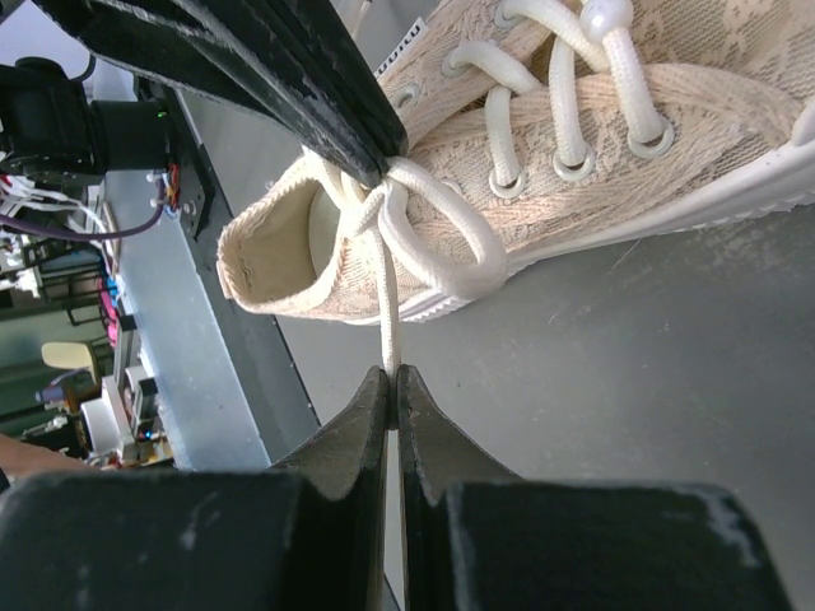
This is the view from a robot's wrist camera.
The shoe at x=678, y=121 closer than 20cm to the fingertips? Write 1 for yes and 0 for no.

1

